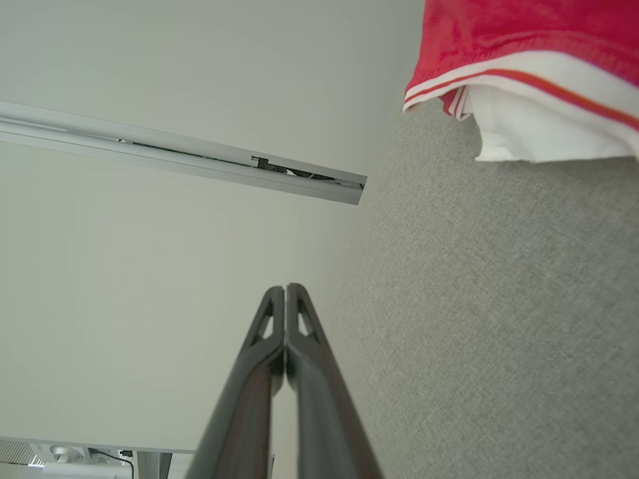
Q: Need the farther of the point at (8, 141) and the point at (475, 320) from the camera.
(A) the point at (475, 320)
(B) the point at (8, 141)
A: (B) the point at (8, 141)
Q: Tell me the distance from the viewpoint to the point at (400, 161).
(A) 31.9cm
(B) 56.8cm
A: (A) 31.9cm
Q: From where this photo was taken, how far away is the point at (157, 183)?
(A) 53.5cm
(B) 89.1cm
A: (A) 53.5cm
Q: I want to know how far the point at (543, 154) is from the camera.
(A) 6.9cm
(B) 14.3cm
(C) 9.9cm
(D) 20.6cm
A: (B) 14.3cm
Q: Now find how far the point at (400, 161) is from the point at (475, 320).
(A) 17.5cm
(B) 25.6cm
A: (A) 17.5cm
Q: How far are the point at (219, 120) and the point at (8, 141) from each other?
(A) 33.6cm
(B) 15.3cm
(C) 162.1cm
(D) 73.8cm
A: (A) 33.6cm
